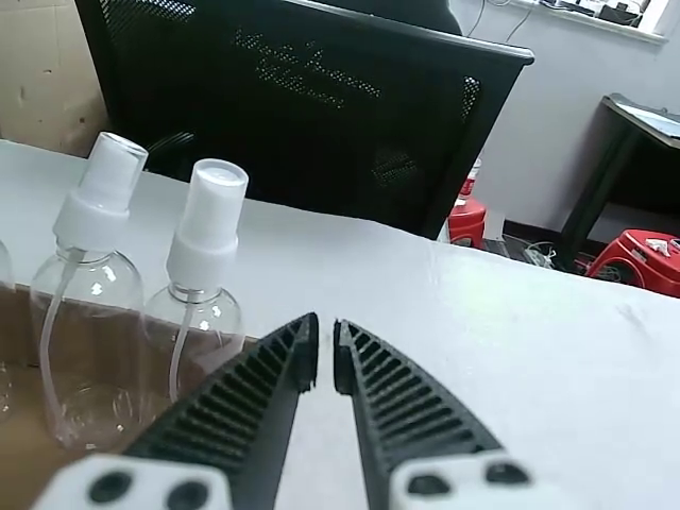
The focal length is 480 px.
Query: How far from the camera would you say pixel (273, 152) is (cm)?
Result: 61.7
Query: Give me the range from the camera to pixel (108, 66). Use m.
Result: 0.588
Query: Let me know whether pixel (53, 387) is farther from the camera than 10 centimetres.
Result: Yep.
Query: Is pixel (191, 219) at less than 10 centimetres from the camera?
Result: Nope.
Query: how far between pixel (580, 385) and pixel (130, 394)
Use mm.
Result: 310
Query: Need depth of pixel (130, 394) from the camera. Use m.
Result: 0.245
